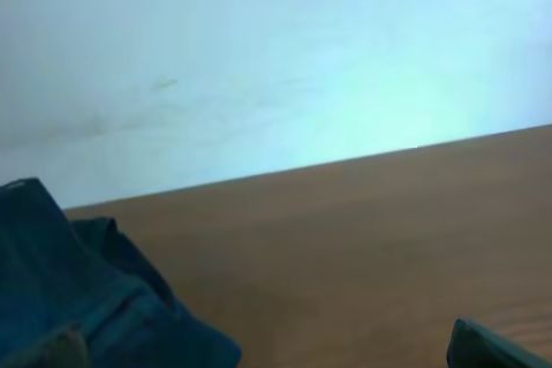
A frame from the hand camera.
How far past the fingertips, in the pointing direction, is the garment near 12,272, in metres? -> 0.124 m
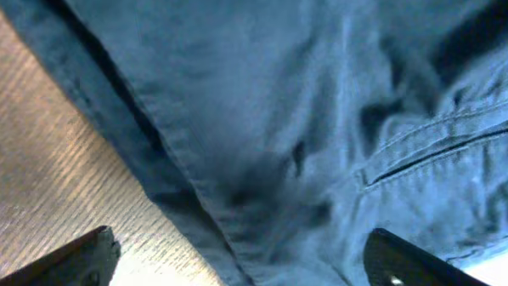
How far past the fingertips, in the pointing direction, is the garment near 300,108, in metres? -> 0.037 m
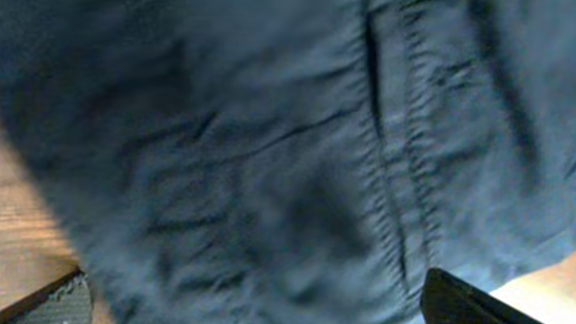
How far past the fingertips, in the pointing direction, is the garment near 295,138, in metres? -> 0.042 m
